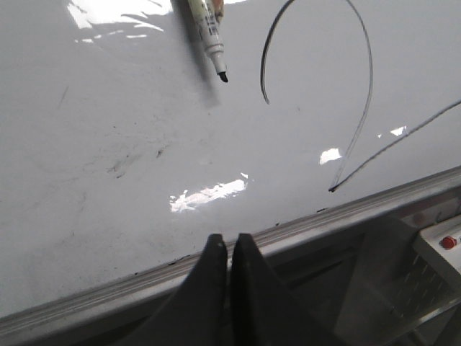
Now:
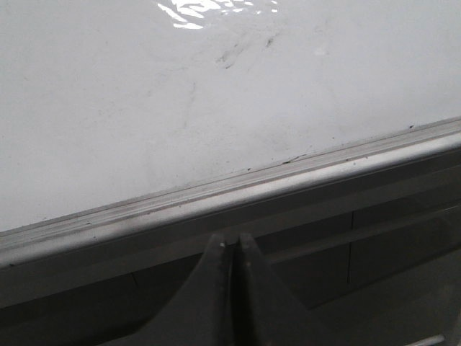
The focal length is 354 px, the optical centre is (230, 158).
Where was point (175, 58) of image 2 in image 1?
[65, 168]
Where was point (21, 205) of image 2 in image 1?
out of view
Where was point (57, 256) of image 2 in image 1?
out of view
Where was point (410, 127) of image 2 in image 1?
[277, 224]
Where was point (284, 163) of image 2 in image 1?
[169, 265]
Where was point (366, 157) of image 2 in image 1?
hidden
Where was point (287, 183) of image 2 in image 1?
[170, 285]
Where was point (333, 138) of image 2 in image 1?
hidden
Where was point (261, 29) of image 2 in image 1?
[152, 141]
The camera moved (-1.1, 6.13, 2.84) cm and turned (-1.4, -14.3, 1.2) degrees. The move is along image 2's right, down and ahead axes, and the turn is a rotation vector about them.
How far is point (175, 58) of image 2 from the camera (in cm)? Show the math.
Same point in image 1: (65, 168)
Lens distortion: small
Corrected for the turn = (65, 168) rotated by (1.4, 14.3, -1.2) degrees = (163, 161)
Shift in y = 161 - 58 = 103 px
Pixels from centre = 161 - 158 = 3 px
Depth = (focal length * move down - pixels from centre * move ahead) / shift = (354 * 6.13 - 3 * 2.84) / 103 = (2170.02 - 8.52) / 103 = 2161.5 / 103 = 21.0 cm
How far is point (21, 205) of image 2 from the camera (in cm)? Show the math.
Same point in image 1: out of view, so can't triangulate
Depth: about 19.1 cm
